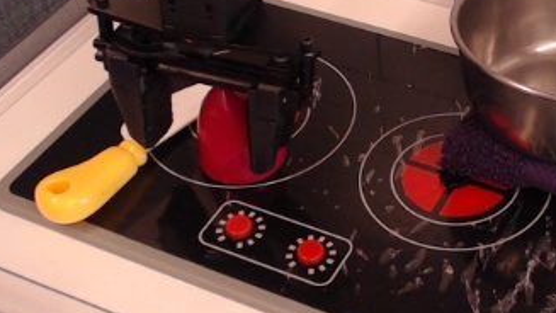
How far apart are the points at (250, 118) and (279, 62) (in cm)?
2.7
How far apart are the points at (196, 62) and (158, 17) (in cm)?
2.4
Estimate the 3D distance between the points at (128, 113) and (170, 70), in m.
0.03
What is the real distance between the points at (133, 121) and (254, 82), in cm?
6.4
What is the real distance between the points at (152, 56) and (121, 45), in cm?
1.3
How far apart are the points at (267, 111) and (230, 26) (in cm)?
3.8
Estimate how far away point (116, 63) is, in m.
0.44
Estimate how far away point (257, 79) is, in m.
0.44
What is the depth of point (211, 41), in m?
0.42
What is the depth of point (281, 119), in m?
0.44
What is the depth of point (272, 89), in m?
0.43
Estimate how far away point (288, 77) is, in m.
0.43
